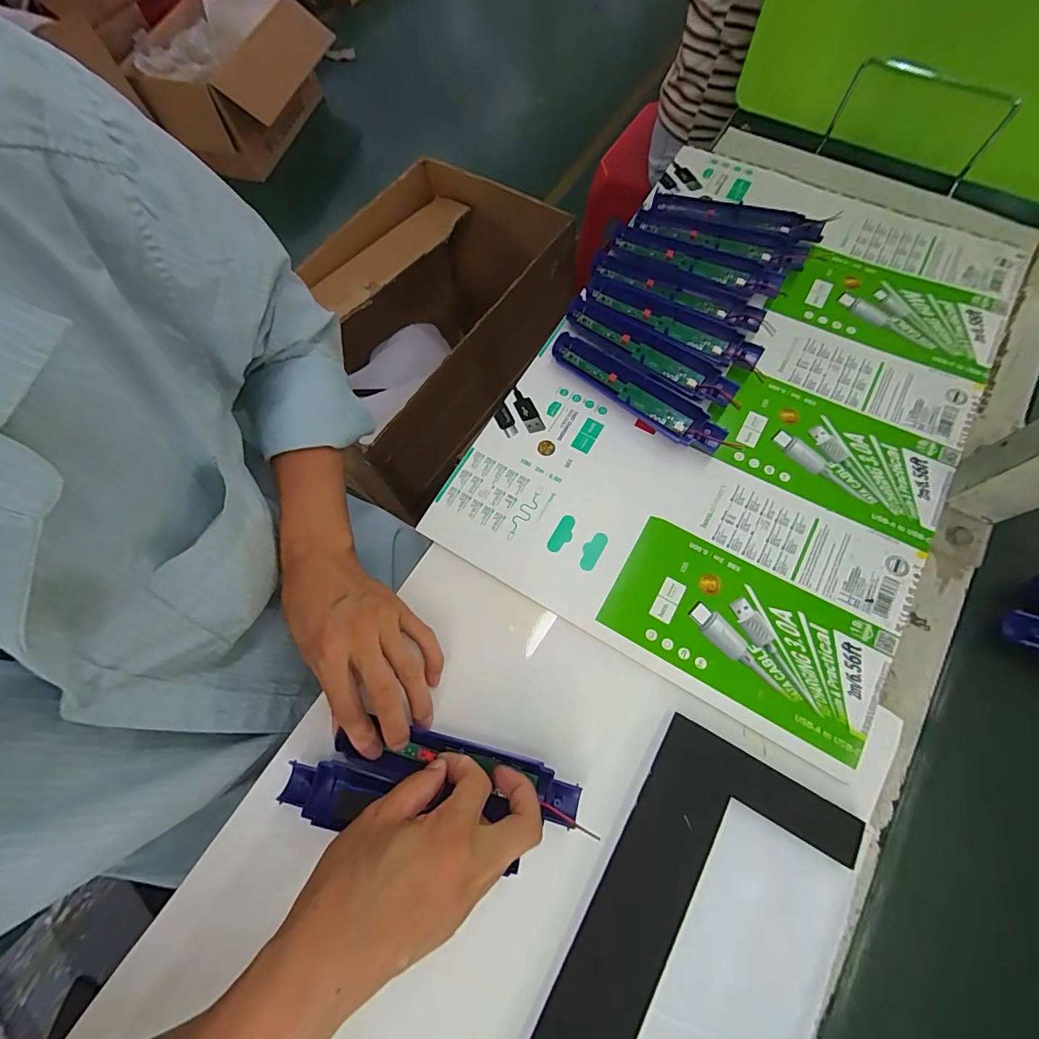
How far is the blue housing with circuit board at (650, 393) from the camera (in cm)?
40.4
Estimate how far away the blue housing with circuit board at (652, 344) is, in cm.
41.5
